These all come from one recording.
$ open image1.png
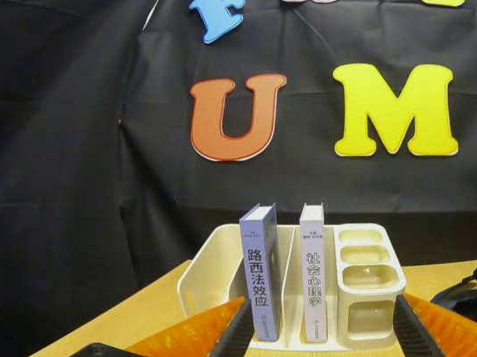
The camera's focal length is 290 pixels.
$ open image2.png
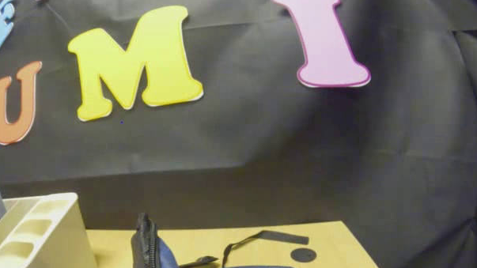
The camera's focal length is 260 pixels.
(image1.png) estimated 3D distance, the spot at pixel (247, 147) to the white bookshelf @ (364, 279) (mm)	522
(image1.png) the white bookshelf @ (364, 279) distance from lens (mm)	368
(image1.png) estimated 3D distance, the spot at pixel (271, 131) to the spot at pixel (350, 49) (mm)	362
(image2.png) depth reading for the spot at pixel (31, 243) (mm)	294
